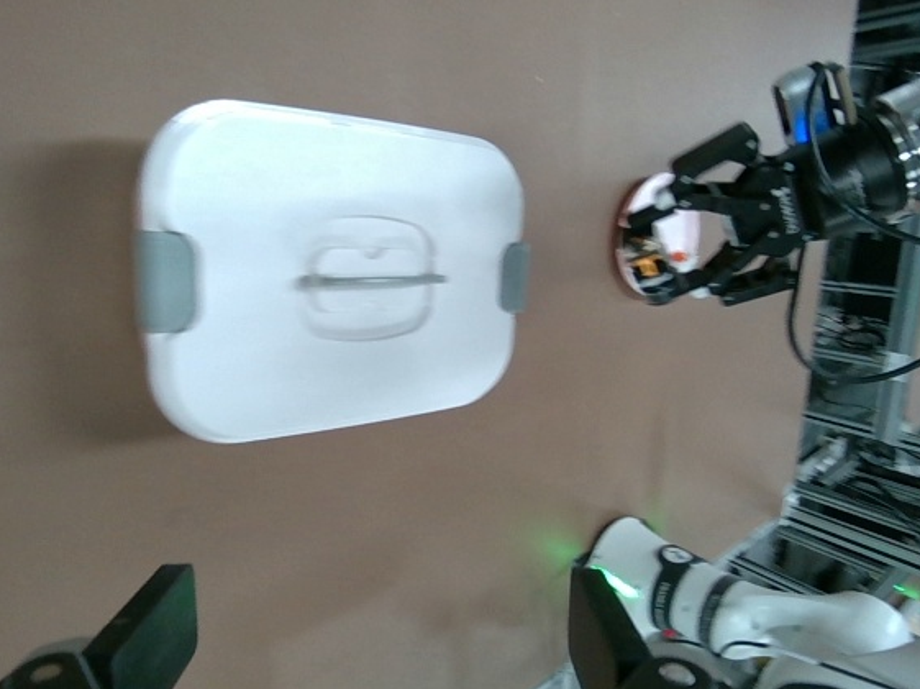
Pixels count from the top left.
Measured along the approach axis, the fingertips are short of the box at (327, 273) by 32.6 cm.
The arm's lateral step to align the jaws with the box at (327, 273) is 6.2 cm left.
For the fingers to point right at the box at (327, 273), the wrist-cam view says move up.
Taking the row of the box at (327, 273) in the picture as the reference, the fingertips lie below it.
